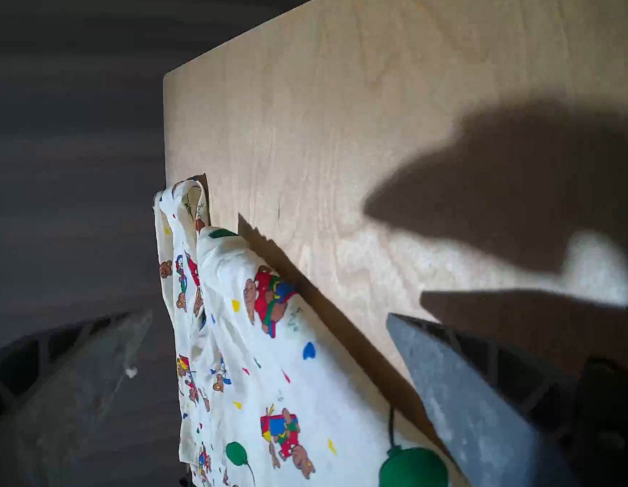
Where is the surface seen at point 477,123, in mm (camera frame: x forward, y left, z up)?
(105, -50, 36)

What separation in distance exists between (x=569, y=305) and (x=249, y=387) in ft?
0.818

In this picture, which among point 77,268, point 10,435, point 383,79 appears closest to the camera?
point 10,435

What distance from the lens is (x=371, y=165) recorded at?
0.479 ft

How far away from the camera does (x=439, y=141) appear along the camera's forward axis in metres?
0.117

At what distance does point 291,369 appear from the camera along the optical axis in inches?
7.29

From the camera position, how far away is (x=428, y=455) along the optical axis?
12.1 cm

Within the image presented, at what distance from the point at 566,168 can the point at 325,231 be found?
0.364 ft

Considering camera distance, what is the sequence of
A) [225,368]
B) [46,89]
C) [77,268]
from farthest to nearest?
[77,268]
[46,89]
[225,368]

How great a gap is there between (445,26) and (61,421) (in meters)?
0.151

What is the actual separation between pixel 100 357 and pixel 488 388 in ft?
0.285

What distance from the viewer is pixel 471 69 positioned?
10.2 cm

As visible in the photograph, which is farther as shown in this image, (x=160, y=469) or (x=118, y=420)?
(x=160, y=469)

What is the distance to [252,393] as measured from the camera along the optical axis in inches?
11.17

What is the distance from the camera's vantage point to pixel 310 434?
0.203 m

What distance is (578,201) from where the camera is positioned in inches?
3.33

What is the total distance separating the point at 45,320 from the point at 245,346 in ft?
3.414

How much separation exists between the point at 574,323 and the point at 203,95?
340mm

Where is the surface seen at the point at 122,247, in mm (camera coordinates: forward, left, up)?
(1002, 583, -17)

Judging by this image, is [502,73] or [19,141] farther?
[19,141]

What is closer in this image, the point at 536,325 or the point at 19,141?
the point at 536,325

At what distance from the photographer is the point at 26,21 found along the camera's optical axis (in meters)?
0.677

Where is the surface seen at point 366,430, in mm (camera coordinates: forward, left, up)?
(136, -21, -72)
